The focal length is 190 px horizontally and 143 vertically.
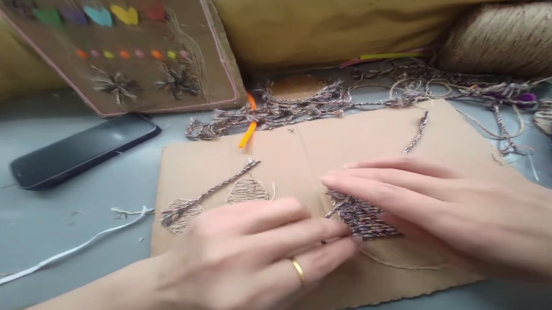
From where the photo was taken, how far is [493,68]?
197 mm

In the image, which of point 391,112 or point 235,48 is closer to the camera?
point 391,112

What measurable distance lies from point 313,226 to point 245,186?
4.07 inches

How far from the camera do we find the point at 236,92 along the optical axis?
26.9 centimetres

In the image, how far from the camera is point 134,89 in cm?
28.6

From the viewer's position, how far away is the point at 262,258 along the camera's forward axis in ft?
0.263

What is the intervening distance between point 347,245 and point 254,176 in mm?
118

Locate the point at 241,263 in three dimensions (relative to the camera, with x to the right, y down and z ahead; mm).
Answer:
(-14, 61, 78)

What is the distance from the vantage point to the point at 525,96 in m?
0.178

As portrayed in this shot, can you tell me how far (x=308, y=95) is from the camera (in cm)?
25.5

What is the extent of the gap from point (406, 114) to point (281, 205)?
20.3 centimetres

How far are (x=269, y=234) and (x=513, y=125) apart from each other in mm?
296

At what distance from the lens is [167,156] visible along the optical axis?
23.3cm

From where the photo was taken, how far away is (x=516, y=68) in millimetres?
186

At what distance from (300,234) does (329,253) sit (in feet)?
0.074

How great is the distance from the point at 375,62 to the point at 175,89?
28.1cm

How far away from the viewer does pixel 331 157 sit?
7.28 inches

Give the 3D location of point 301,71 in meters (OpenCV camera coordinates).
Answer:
(0.045, -0.177, 0.325)

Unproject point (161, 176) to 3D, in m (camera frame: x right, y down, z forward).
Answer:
(-0.115, 0.032, 0.220)
